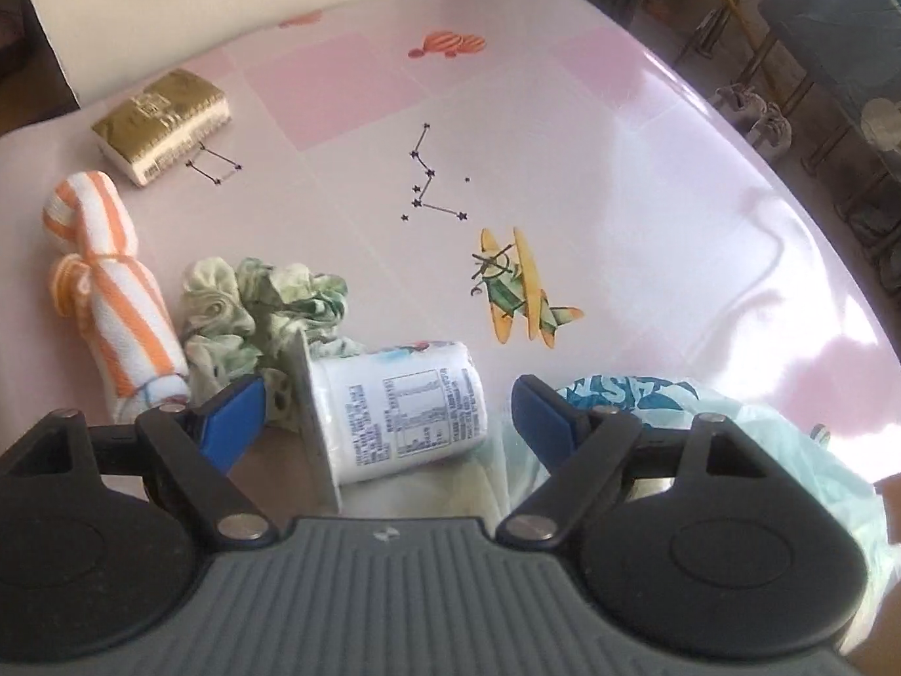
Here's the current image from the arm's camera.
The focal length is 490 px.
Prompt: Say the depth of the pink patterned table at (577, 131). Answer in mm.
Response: approximately 301 mm

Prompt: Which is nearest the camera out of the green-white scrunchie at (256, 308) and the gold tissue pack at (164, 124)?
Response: the green-white scrunchie

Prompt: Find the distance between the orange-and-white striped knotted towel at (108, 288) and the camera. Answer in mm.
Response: approximately 176 mm

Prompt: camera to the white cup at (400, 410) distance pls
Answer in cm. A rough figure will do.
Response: approximately 16 cm

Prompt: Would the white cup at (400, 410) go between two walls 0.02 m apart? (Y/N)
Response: N

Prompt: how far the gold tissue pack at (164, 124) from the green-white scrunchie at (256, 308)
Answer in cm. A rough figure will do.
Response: approximately 14 cm

